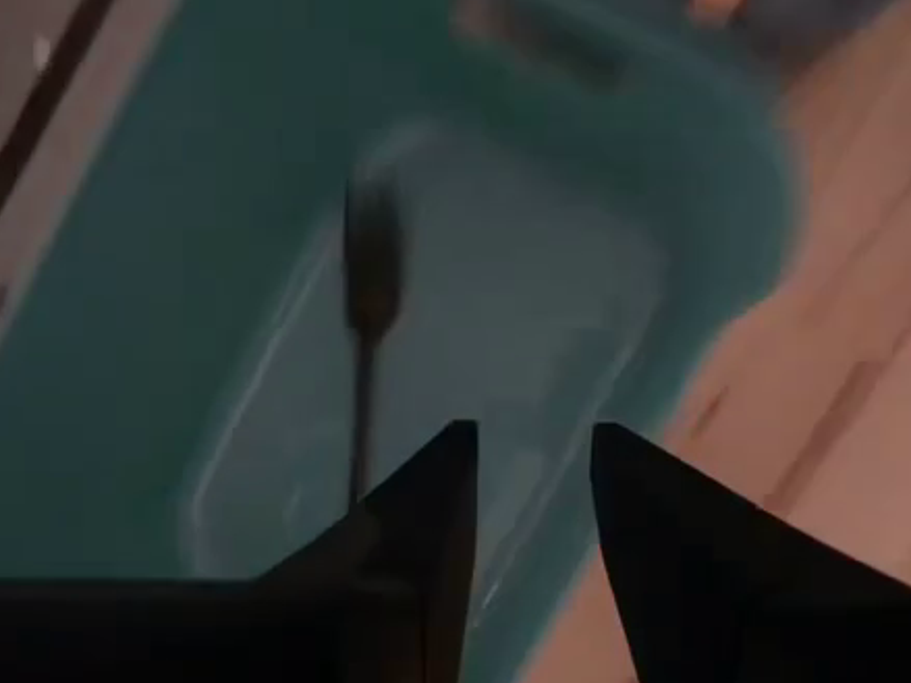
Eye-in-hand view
(1) Tell me how far the end effector's fingertips are from the black utensil near (370, 318).
Solution: Estimated at 193 millimetres.
